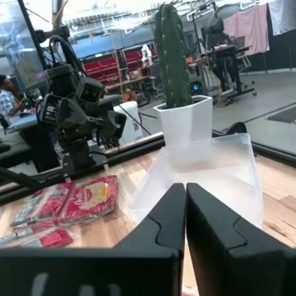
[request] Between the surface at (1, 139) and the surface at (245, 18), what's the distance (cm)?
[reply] 474.0 cm.
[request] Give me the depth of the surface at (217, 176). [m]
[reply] 0.535 m.
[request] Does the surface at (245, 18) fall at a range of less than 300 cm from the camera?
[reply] Nope.
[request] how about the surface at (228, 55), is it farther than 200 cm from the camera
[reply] Yep.
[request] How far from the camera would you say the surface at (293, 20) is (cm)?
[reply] 463.3 cm.
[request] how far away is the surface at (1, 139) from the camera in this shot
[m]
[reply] 1.197 m.
